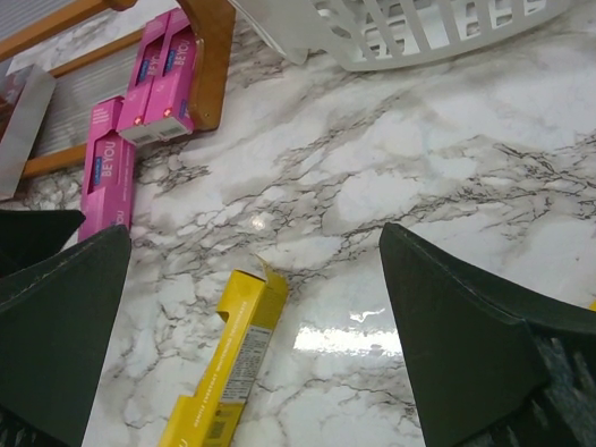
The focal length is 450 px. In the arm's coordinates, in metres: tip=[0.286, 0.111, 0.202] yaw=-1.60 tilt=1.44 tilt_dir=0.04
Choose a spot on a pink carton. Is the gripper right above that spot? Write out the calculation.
Pink carton: pixel (107, 186)
Where the gripper would land: (406, 337)
Gap right in the image: about -0.267 m
Gap up in the image: about 0.171 m
Image right, in the arm's axes = (cos(yaw), sin(yaw)) = (cos(-1.60), sin(-1.60)) = (-0.029, -1.000)
Image up, in the arm's axes = (-sin(yaw), cos(yaw)) = (1.000, -0.029)
Move = gap right * image right + gap up * image up = -0.267 * (-0.029, -1.000) + 0.171 * (1.000, -0.029) = (0.179, 0.262) m
Goal = tip + move = (0.286, 0.111) + (0.179, 0.262) = (0.465, 0.373) m
Distance to move = sqrt(0.179^2 + 0.262^2) = 0.317 m
Lined up (within 0.02 m)? 0.317 >= 0.02, so no
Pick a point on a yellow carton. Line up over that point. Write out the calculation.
Yellow carton: pixel (203, 421)
Where the gripper would land: (406, 337)
Gap right in the image: about -0.135 m
Gap up in the image: about -0.045 m
Image right, in the arm's axes = (cos(yaw), sin(yaw)) = (cos(-1.60), sin(-1.60)) = (-0.029, -1.000)
Image up, in the arm's axes = (-sin(yaw), cos(yaw)) = (1.000, -0.029)
Move = gap right * image right + gap up * image up = -0.135 * (-0.029, -1.000) + (-0.045) * (1.000, -0.029) = (-0.041, 0.136) m
Goal = tip + move = (0.286, 0.111) + (-0.041, 0.136) = (0.245, 0.247) m
Distance to move = sqrt((-0.041)^2 + 0.136^2) = 0.142 m
Lined up before moving (within 0.02 m)? 0.142 >= 0.02, so no
